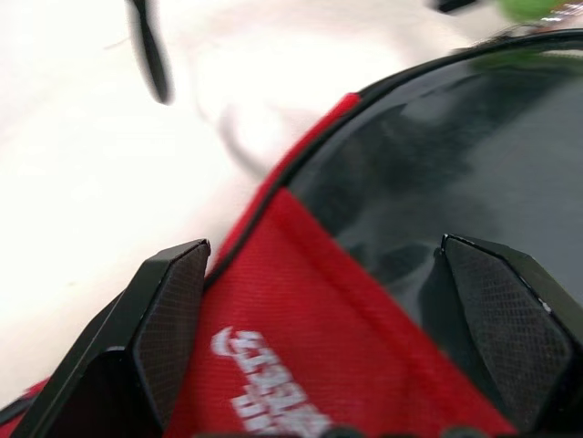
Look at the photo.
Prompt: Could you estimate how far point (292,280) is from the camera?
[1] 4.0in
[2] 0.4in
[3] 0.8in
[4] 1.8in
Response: [1] 4.0in

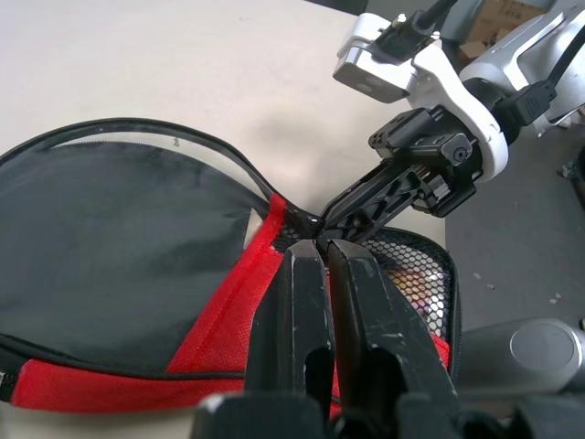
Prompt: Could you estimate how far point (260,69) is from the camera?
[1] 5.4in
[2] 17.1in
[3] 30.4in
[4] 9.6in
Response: [2] 17.1in

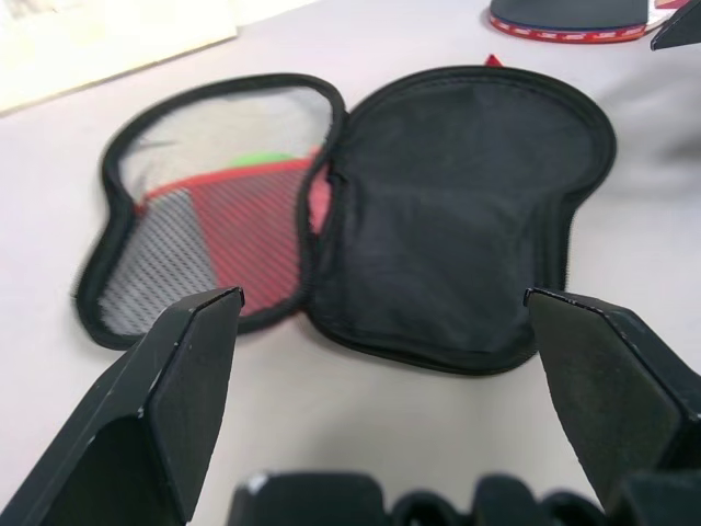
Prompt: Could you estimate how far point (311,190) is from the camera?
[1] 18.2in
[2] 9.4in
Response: [2] 9.4in

